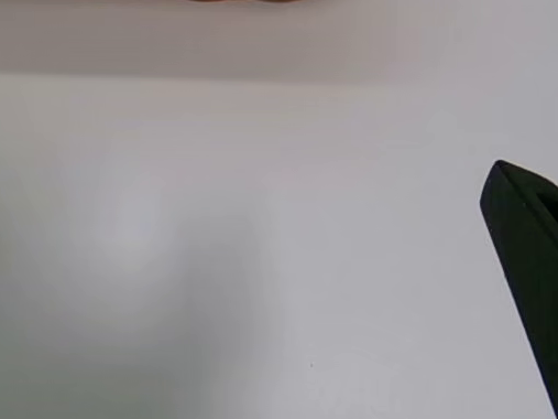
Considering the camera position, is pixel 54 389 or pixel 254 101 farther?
pixel 254 101

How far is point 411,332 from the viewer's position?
0.26 meters

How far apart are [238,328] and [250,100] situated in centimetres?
9.5

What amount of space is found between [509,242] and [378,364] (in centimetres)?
14.0

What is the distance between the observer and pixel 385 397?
0.25m

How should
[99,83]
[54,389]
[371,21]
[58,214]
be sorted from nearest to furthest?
[54,389] → [58,214] → [99,83] → [371,21]

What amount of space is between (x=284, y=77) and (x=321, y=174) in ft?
0.15

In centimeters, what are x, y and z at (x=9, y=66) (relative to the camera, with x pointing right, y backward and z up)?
(-10.9, -27.8, 5.8)

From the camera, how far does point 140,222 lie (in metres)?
0.26

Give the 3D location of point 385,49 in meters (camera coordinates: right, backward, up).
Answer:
(0.043, -0.317, 0.068)

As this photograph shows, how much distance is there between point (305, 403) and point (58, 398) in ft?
0.27

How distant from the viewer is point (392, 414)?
0.25m

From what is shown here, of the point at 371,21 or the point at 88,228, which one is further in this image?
the point at 371,21

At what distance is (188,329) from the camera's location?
0.25 meters

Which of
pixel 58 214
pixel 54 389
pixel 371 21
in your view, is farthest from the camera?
pixel 371 21

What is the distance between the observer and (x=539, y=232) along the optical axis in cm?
11.4

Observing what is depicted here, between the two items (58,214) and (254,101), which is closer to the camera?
(58,214)

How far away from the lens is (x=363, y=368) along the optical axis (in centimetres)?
25.4

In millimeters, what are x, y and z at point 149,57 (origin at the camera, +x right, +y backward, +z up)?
(-54, -292, 63)

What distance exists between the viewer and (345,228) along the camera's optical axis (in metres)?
0.28

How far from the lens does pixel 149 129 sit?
0.28 meters

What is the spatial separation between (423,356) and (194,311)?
81 millimetres

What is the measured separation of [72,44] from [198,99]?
58mm
